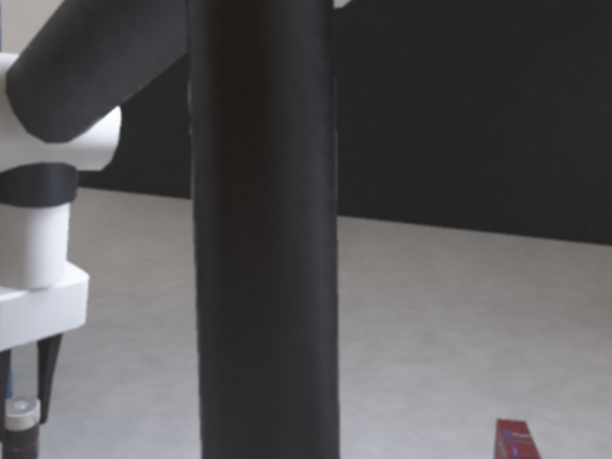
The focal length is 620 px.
<question>What's the z-distance of the surface at (6, 159) from the camera?
[A] 49.0 cm [B] 80.0 cm</question>
<answer>A</answer>
<question>Ranking the battery at pixel (21, 432) and the surface at (189, 336) by distance from the camera, which comes out farther?
[A] the battery at pixel (21, 432) [B] the surface at (189, 336)</question>
<answer>B</answer>
<question>Could you estimate how far the surface at (352, 268) is from the camera?
[A] 810.2 cm [B] 1430.4 cm [C] 260.0 cm [D] 459.0 cm</question>
<answer>C</answer>
